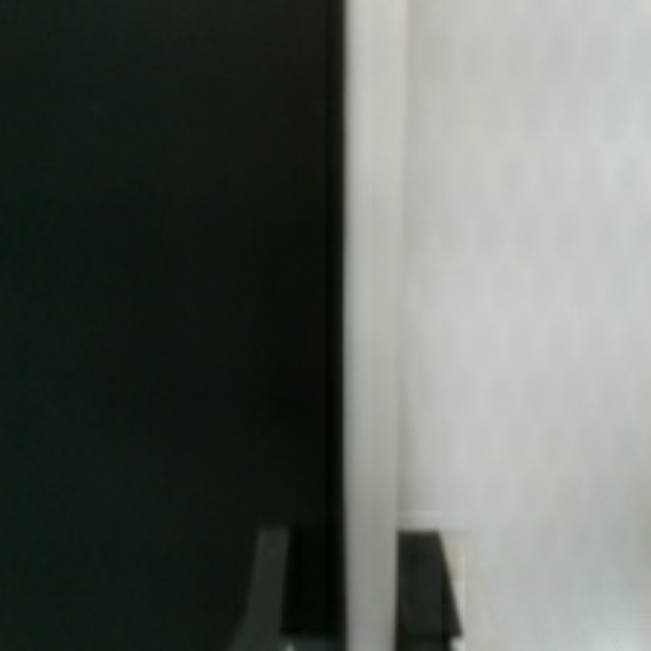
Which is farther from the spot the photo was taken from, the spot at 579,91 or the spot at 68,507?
The spot at 68,507

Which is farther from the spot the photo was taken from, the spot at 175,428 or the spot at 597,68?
The spot at 175,428

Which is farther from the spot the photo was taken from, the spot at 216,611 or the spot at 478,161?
The spot at 216,611

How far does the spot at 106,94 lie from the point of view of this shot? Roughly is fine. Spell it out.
Nine centimetres

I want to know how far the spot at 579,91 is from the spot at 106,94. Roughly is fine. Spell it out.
Nine centimetres

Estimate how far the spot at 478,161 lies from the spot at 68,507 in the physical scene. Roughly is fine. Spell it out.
Ten centimetres

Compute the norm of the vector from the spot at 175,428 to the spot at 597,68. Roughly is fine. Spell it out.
Ten centimetres

